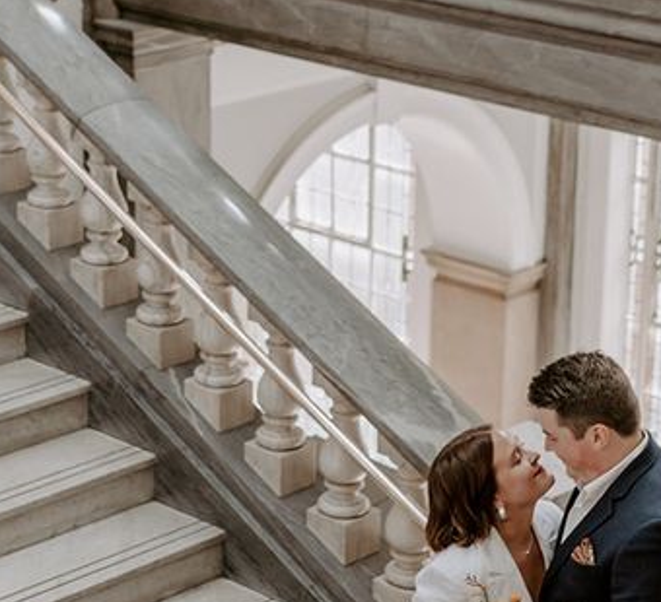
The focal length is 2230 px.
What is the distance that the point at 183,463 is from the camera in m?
7.44

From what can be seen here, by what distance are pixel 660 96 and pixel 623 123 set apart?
7.7 inches

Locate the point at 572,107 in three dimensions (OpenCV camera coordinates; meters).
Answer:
(0.93, -0.75, 8.62)

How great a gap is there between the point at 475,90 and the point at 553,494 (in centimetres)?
305

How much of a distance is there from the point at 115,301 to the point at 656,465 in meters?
3.18

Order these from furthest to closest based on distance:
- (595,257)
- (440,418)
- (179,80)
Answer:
(595,257)
(179,80)
(440,418)

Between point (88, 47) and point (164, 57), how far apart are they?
8.31 feet

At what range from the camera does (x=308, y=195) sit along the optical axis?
66.4 feet

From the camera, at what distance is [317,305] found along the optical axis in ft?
22.8

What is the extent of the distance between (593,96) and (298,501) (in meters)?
2.21

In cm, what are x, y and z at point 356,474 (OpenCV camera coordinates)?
(8, 54, 705)

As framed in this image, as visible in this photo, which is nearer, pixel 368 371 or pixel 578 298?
pixel 368 371

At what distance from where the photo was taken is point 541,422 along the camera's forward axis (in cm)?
501

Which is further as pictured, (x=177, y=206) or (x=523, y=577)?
(x=177, y=206)

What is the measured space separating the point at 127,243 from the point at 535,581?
3.94 meters

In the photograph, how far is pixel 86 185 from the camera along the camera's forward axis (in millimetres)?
7300

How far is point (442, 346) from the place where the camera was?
714 inches

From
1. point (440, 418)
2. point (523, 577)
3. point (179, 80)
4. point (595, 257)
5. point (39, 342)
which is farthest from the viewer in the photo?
point (595, 257)

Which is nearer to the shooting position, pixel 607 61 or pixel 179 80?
pixel 607 61

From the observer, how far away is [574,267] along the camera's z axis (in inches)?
684

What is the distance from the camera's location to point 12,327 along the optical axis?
7.81m

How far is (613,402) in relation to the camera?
16.0 ft

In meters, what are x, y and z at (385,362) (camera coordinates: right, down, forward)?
(0.17, 0.18, 6.78)
